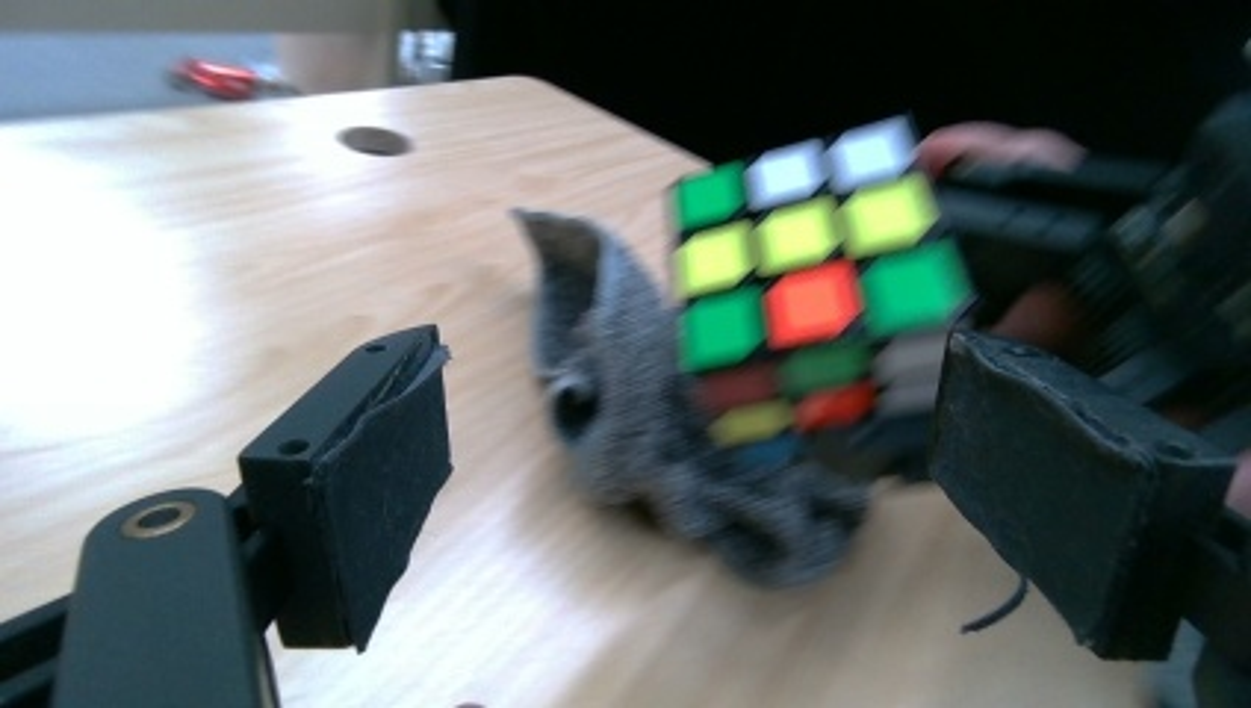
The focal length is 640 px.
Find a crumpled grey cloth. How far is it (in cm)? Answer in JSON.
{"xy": [650, 405], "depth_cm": 22.0}
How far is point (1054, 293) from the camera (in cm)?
19.1
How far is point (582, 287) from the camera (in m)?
0.331
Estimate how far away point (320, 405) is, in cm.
7.7
